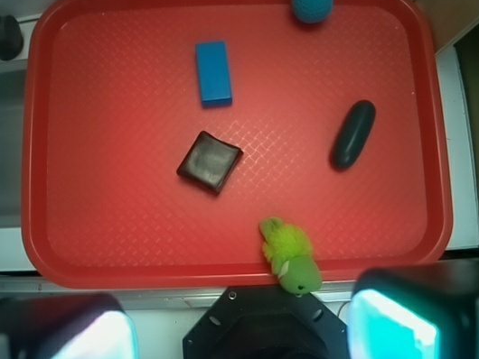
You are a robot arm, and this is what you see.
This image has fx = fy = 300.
[request] Does the green animal fit in 3 cm of space side to side?
[reply] No.
[request] If you measured from the camera, would the green animal or the red tray be closer?
[reply] green animal
[request] distance from the red tray located at column 52, row 166 to the green animal located at column 292, row 257 (centimetres)? Round it. Digits only.
[reply] 25
